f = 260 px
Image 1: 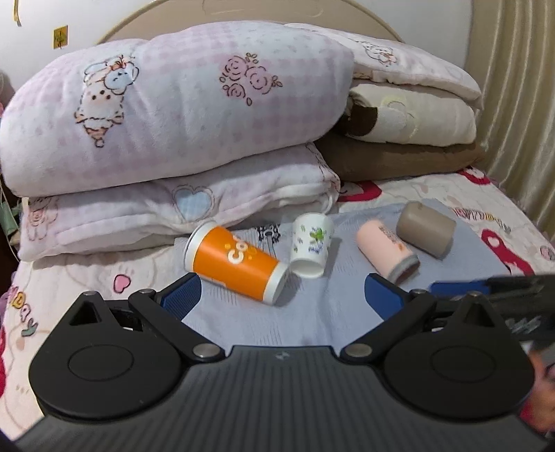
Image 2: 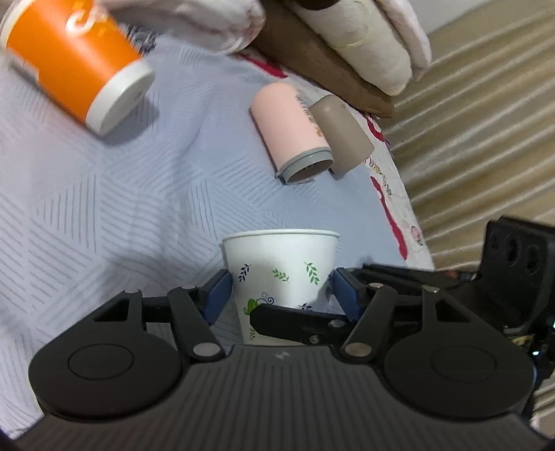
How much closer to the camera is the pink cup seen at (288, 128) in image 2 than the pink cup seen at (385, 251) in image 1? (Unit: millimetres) 117 millimetres
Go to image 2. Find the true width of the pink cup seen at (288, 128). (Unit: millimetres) 62 millimetres
